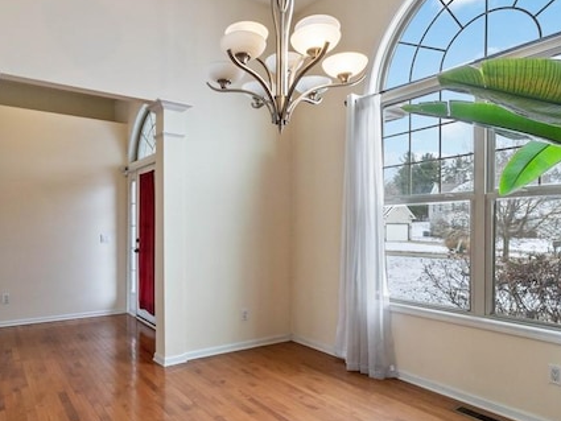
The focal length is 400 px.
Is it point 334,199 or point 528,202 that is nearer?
point 528,202

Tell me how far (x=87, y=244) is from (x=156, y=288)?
2.41 metres

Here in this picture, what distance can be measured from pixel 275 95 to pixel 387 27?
77.8 inches

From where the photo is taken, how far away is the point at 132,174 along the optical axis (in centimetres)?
580

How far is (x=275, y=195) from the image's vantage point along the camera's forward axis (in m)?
4.63

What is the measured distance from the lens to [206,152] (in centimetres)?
409

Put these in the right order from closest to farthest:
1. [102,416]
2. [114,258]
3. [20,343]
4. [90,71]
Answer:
1. [102,416]
2. [90,71]
3. [20,343]
4. [114,258]

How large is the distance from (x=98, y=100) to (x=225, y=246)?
3753 mm

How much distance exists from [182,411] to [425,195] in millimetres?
2621

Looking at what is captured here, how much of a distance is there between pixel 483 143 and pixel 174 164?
2603mm

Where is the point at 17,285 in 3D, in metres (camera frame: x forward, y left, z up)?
(4.94, 3.57, -1.02)

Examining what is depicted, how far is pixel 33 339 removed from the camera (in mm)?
4266

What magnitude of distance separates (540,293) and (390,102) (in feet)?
6.39

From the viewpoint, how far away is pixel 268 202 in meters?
4.57

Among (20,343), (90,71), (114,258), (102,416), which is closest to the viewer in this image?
(102,416)

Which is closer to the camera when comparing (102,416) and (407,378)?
(102,416)

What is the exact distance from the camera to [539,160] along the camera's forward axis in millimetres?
2183

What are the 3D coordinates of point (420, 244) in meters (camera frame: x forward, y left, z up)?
(3.63, -1.19, -0.31)

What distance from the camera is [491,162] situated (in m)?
3.18

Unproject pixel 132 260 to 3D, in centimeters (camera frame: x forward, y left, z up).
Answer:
(582, 228, -77)

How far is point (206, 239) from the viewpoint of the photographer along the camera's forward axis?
4.08 metres

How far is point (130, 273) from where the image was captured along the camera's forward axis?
582cm

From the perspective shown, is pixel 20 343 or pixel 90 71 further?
pixel 20 343
